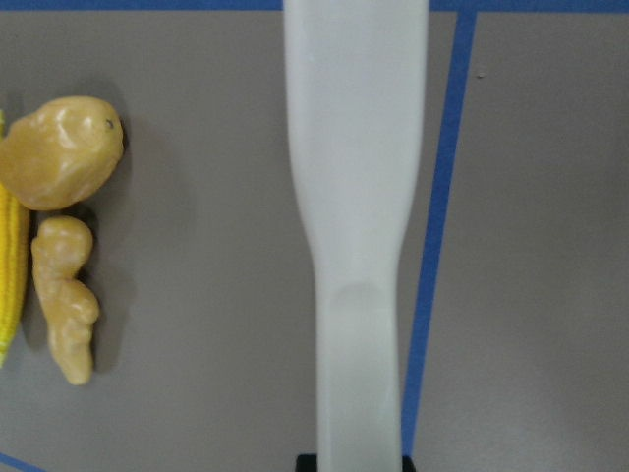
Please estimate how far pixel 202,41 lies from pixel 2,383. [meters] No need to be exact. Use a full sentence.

As the crow flies, pixel 202,41 to pixel 2,383 is 0.36 m.

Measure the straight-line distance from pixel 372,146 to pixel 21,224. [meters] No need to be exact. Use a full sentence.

A string stretched from pixel 372,146 to pixel 21,224 would measure 0.33 m.

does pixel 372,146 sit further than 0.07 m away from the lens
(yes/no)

yes

